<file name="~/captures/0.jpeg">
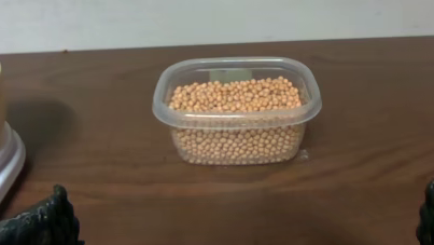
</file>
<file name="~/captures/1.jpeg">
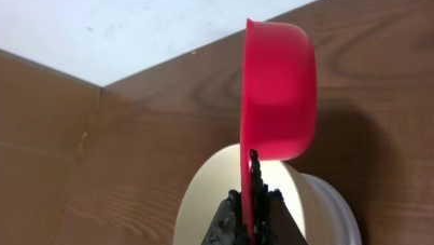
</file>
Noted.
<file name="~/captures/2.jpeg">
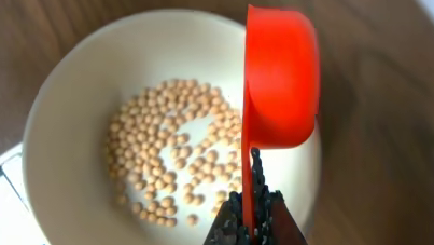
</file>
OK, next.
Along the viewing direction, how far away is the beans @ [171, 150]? 260 millimetres.
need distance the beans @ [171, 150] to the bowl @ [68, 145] 69 millimetres.
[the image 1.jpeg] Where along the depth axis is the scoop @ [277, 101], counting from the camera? 103 millimetres.
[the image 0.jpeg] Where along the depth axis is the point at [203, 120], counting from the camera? 303 millimetres.
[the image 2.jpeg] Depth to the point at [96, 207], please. 237 millimetres.
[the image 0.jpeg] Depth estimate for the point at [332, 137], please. 379 millimetres.
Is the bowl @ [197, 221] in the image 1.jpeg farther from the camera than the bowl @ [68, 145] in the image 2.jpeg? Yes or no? Yes.
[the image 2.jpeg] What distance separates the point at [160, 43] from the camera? 237 millimetres.
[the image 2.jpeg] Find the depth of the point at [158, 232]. 253 millimetres.
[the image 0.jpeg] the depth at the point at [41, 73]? 543 millimetres.
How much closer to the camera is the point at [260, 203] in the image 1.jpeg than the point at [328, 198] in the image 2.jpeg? 228 millimetres.
